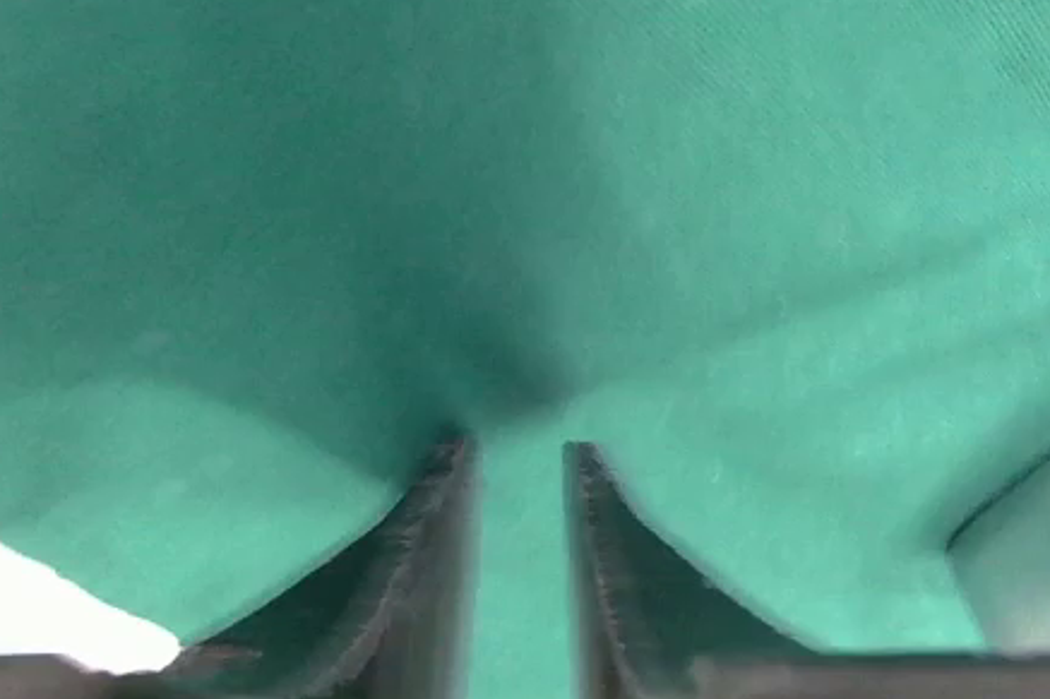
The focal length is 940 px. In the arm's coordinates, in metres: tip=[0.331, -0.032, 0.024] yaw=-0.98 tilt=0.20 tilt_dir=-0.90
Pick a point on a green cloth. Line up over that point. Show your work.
Green cloth: pixel (782, 109)
Spot straight below the gripper: (517, 419)
Error right in the image ≈ 0.035 m
Error up in the image ≈ 0.057 m
Image right, in the arm's axes = (cos(yaw), sin(yaw)) = (cos(-0.98), sin(-0.98)) = (0.557, -0.830)
Image up, in the arm's axes = (-sin(yaw), cos(yaw)) = (0.830, 0.557)
Move = error right · image right + error up · image up = 0.035 · (0.557, -0.830) + 0.057 · (0.830, 0.557) = (0.067, 0.003) m
Target = tip + move = (0.331, -0.032) + (0.067, 0.003) = (0.398, -0.029) m
Length of the move = √(0.067² + 0.003²) = 0.067 m
Lined up to begin with (within 0.02 m)? 0.067 ≥ 0.02, so no
